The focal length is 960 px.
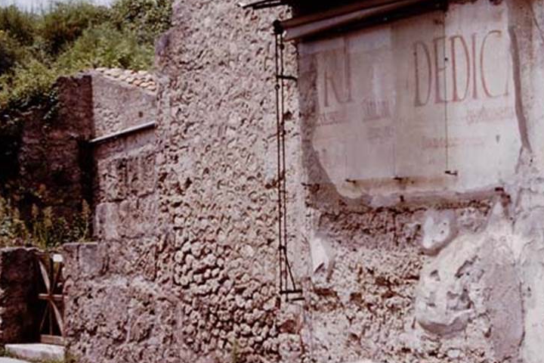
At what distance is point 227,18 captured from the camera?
660 centimetres

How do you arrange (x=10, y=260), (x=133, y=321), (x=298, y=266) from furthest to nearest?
(x=10, y=260) > (x=133, y=321) > (x=298, y=266)

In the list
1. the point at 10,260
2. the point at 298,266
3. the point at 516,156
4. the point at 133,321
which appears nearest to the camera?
the point at 516,156

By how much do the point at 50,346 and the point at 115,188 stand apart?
2476 mm

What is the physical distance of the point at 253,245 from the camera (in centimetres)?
629

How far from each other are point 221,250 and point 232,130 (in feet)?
2.71

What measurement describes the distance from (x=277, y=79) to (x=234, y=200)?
94 centimetres

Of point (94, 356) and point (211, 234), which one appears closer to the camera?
point (211, 234)

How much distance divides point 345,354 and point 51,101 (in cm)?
1218

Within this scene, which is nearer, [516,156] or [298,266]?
[516,156]

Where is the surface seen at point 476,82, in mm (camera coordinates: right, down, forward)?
(1000, -482, 4746)

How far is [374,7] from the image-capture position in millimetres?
5210

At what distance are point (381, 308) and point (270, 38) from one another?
1.92m

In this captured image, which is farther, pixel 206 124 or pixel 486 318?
pixel 206 124

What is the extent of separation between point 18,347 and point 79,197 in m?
6.86

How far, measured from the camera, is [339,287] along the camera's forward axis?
561cm

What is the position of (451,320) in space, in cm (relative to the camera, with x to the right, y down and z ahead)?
(91, 71, 492)

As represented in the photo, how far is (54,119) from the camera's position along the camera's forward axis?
54.8ft

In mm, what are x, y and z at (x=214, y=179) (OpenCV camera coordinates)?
(-395, -13, 6665)

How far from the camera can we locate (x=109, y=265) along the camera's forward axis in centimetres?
789

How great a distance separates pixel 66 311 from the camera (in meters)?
8.43

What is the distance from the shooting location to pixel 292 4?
5843 mm

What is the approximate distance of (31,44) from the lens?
78.7 feet
